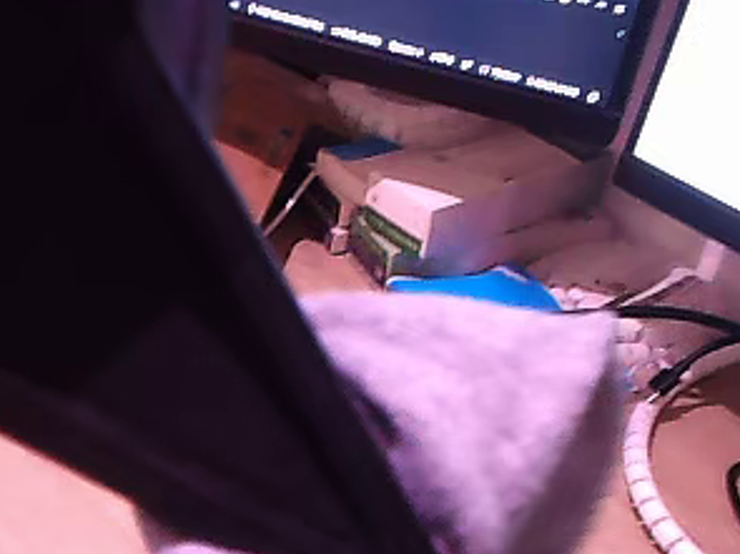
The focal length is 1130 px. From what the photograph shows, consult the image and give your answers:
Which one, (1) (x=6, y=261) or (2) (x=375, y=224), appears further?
(2) (x=375, y=224)

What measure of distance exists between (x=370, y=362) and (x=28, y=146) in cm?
4.7

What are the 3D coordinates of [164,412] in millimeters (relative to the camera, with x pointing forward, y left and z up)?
(105, 19, -13)

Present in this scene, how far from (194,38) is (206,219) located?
0.03 metres

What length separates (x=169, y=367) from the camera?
0.341 feet

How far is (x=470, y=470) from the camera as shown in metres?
0.12

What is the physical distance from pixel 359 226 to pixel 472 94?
110 millimetres

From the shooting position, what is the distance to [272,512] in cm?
10.6

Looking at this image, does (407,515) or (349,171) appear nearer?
(407,515)

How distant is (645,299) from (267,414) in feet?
1.82

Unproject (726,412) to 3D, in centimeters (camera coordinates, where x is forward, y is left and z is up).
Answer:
(59.5, -18.5, -7.1)

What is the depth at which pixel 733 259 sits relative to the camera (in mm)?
647

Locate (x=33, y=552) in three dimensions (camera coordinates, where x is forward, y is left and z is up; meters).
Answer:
(0.440, 0.134, -0.110)

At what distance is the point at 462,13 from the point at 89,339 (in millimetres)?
479

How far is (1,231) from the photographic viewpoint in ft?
0.33

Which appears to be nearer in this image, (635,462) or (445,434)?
(445,434)

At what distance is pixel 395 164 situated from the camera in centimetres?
64.6

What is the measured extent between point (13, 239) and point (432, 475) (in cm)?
4.8

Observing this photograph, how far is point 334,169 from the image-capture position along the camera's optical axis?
0.66m

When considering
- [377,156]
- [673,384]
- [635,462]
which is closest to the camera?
[635,462]

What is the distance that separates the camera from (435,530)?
0.375 feet

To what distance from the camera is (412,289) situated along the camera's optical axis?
0.62m

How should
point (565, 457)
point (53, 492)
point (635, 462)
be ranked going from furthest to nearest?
point (635, 462) → point (53, 492) → point (565, 457)
